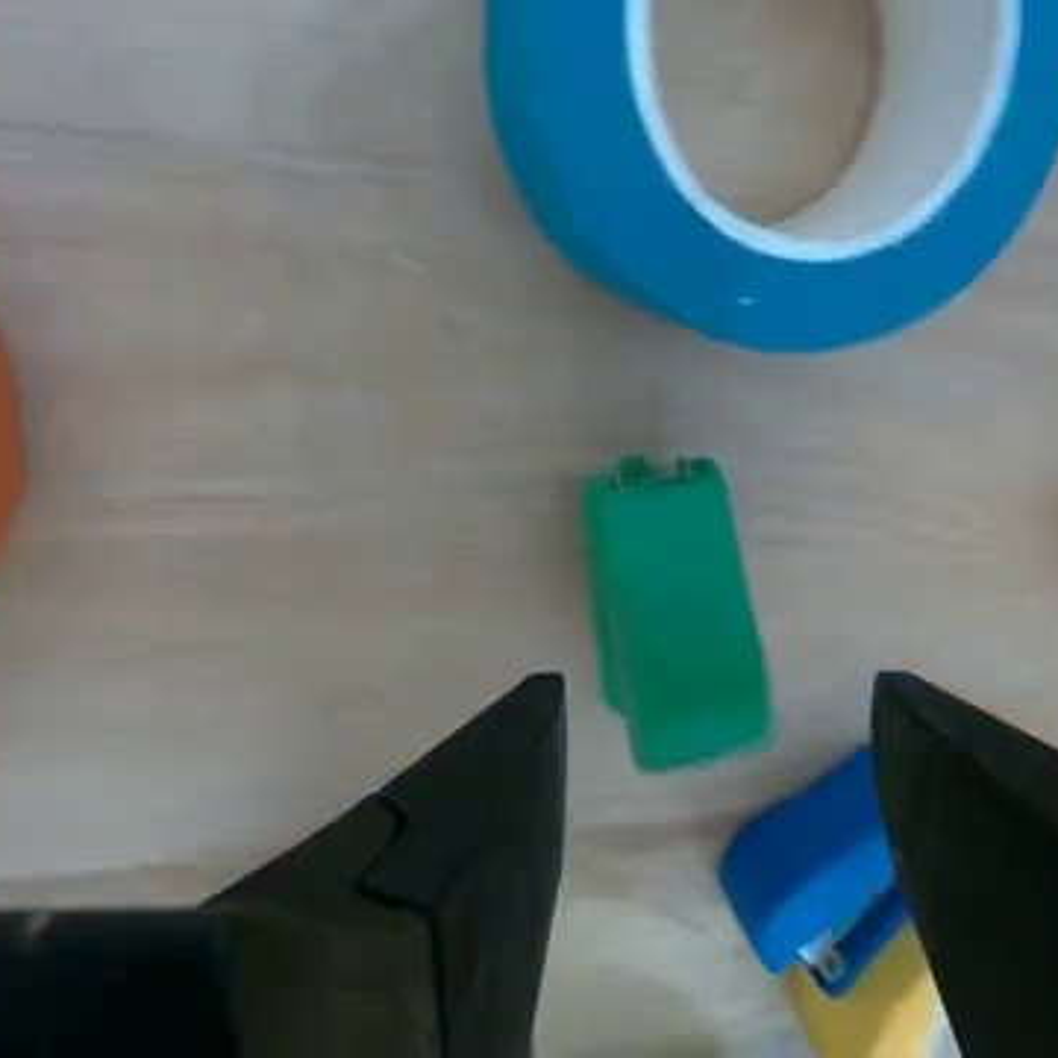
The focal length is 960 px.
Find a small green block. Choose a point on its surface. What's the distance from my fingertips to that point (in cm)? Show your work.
Where the fingertips would meet: at (716, 705), depth ≈ 11.0 cm
Small green block: at (674, 618), depth ≈ 11.7 cm
Forward = object depth − fingertip depth = 11.7 − 11.0 = 0.7 cm
Right of the fingertips ≈ -0.4 cm
Down from the fingertips ≈ -0.9 cm
Straight-line distance = √(forward² + right² + down²) = √(0.7² + (-0.4)² + (-0.9)²) = 1.2 cm
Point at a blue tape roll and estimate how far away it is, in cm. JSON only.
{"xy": [806, 283], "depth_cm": 10.0}
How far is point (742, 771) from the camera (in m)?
0.151
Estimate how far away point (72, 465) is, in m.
0.110
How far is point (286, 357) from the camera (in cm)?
11.2
